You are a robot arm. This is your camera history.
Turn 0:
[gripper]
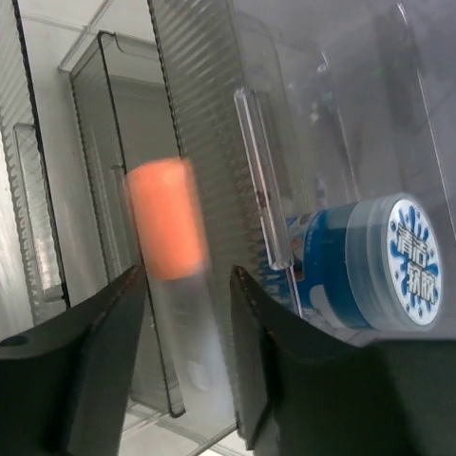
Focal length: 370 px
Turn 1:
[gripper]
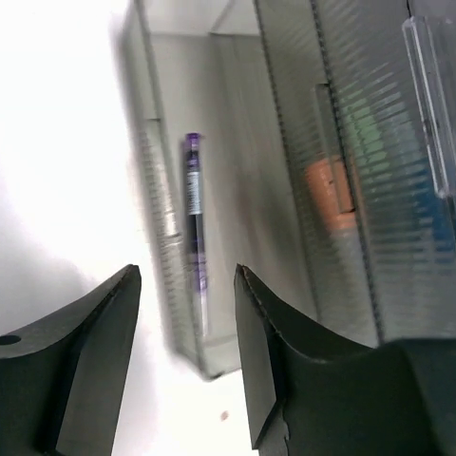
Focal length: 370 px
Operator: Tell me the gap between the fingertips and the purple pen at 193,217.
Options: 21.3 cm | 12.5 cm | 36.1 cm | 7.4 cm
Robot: 12.5 cm
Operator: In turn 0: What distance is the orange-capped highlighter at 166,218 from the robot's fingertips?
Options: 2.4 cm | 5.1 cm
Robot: 2.4 cm
